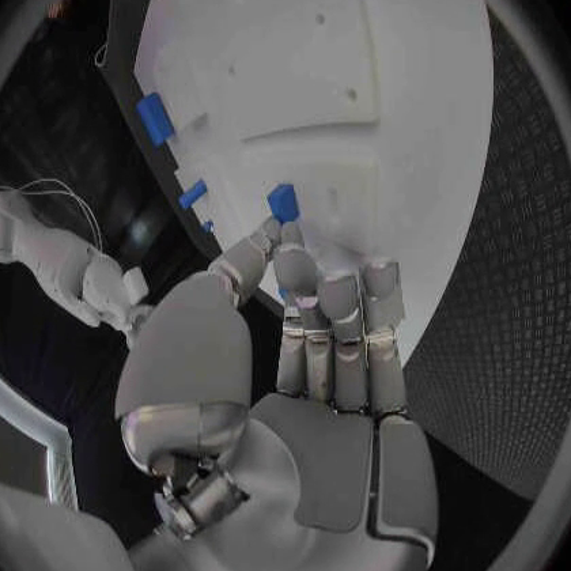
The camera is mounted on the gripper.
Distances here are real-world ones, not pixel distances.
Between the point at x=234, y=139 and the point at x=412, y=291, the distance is 17 cm.
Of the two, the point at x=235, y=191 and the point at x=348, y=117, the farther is the point at x=235, y=191.
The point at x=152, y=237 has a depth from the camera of 101 cm.
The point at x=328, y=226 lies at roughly 13 cm from the camera.
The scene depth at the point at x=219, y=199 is 21 cm.
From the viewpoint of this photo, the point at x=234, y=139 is 14 cm away.
